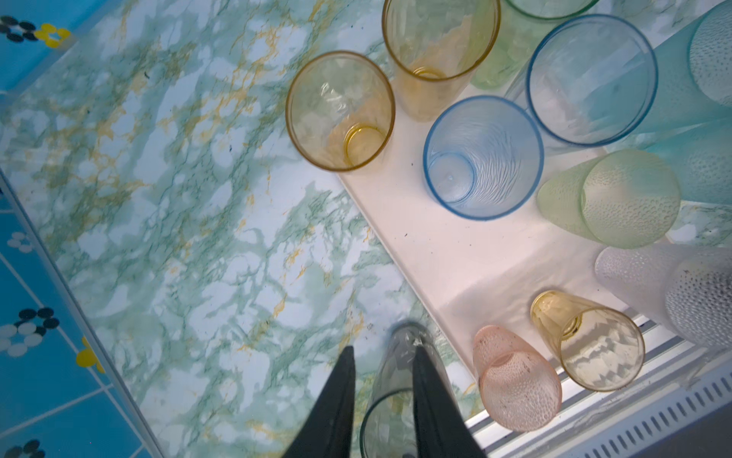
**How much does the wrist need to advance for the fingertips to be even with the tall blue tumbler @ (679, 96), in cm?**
~16.3 centimeters

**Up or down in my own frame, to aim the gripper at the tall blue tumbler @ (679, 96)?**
up

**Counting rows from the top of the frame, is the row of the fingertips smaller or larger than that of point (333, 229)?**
larger

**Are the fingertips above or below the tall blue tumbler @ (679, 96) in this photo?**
below

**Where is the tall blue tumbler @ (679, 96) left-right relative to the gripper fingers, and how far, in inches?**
right by 9.7 inches

